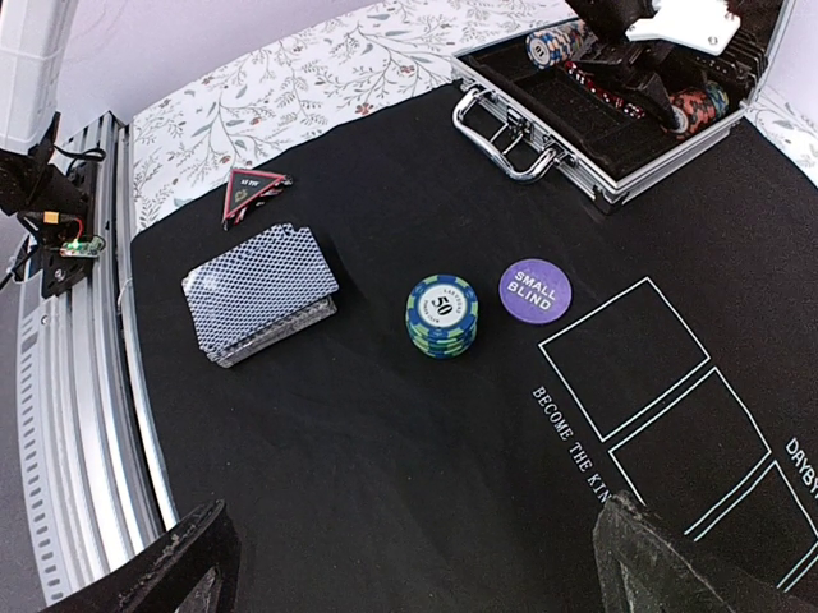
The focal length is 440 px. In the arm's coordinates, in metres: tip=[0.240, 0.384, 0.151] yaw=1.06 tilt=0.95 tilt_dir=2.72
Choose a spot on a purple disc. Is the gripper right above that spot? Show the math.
Purple disc: pixel (534, 290)
Where the gripper would land: (448, 523)
Gap right in the image ≈ 0.062 m
Gap up in the image ≈ 0.138 m
Image right, in the arm's axes = (cos(yaw), sin(yaw)) = (cos(1.06), sin(1.06)) = (0.489, 0.872)
Image up, in the arm's axes = (-sin(yaw), cos(yaw)) = (-0.872, 0.489)
Move = gap right * image right + gap up * image up = 0.062 * (0.489, 0.872) + 0.138 * (-0.872, 0.489) = (-0.090, 0.122) m
New position = tip + move = (0.240, 0.384) + (-0.090, 0.122) = (0.150, 0.506) m
Length of the move = sqrt((-0.090)^2 + 0.122^2) = 0.152 m
Lined up (within 0.02 m)? 0.152 >= 0.02, so no
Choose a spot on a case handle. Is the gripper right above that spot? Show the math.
Case handle: pixel (476, 95)
Where the gripper would land: (448, 523)
Gap right in the image ≈ 0.043 m
Gap up in the image ≈ 0.315 m
Image right, in the arm's axes = (cos(yaw), sin(yaw)) = (cos(1.06), sin(1.06)) = (0.489, 0.872)
Image up, in the arm's axes = (-sin(yaw), cos(yaw)) = (-0.872, 0.489)
Move = gap right * image right + gap up * image up = 0.043 * (0.489, 0.872) + 0.315 * (-0.872, 0.489) = (-0.254, 0.192) m
New position = tip + move = (0.240, 0.384) + (-0.254, 0.192) = (-0.014, 0.576) m
Length of the move = sqrt((-0.254)^2 + 0.192^2) = 0.318 m
Lined up (within 0.02 m)? 0.318 >= 0.02, so no
